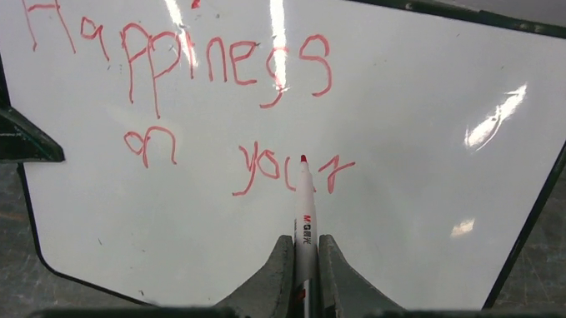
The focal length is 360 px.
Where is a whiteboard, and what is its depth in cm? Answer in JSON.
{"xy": [428, 106], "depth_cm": 21.8}
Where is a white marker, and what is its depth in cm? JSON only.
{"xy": [305, 214], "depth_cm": 15.4}
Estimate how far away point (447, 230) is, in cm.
24.5
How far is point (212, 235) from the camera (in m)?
0.299
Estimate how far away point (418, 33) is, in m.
0.207
